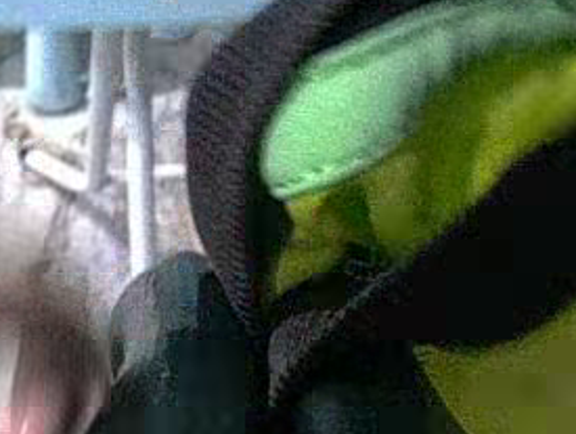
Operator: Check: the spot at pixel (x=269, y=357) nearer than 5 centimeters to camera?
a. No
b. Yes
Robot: a
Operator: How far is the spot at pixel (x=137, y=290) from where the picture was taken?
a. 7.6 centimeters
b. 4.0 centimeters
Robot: a
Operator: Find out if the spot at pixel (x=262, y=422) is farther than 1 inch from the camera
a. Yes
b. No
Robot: a
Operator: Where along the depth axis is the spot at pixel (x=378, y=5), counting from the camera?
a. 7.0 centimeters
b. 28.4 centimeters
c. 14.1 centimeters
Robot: a
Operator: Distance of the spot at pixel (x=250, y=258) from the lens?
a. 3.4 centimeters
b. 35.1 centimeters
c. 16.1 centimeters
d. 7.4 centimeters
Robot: d
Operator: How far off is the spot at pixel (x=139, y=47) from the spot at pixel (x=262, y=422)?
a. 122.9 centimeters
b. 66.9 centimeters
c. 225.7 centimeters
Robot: b
